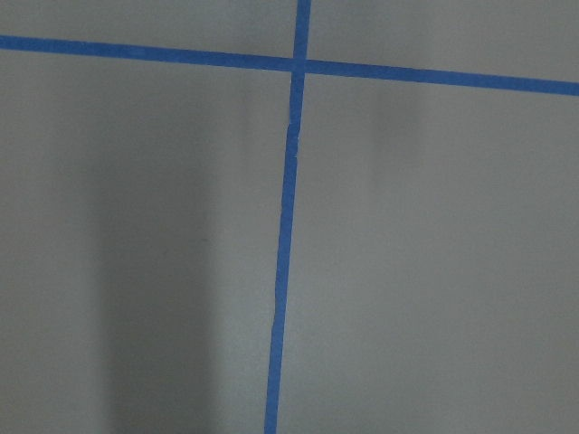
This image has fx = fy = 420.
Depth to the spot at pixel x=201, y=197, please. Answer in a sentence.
Along the camera's viewing axis, the spot at pixel x=201, y=197 is 32.3 centimeters out.
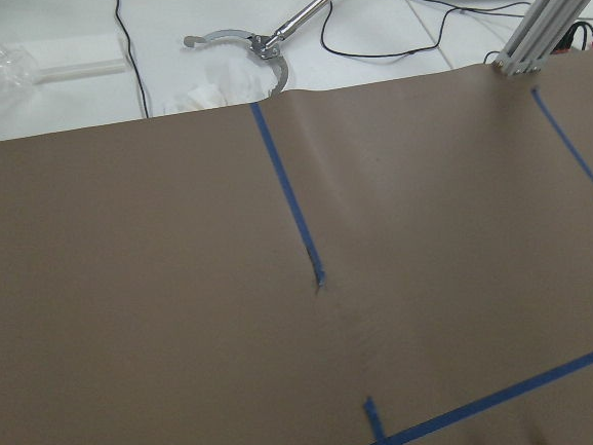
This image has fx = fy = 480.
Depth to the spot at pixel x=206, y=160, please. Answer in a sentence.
Along the camera's viewing axis, the spot at pixel x=206, y=160 is 52.6 centimeters out.
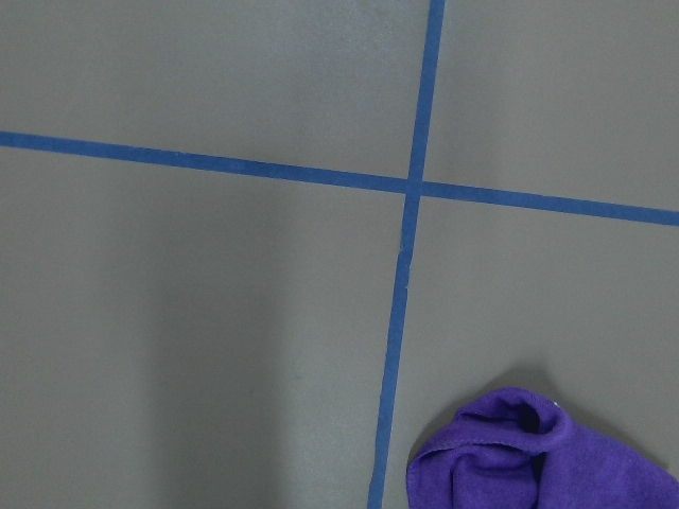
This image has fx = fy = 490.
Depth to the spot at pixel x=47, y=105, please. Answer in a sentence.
Along the camera's viewing axis, the spot at pixel x=47, y=105 is 32.6 centimeters out.
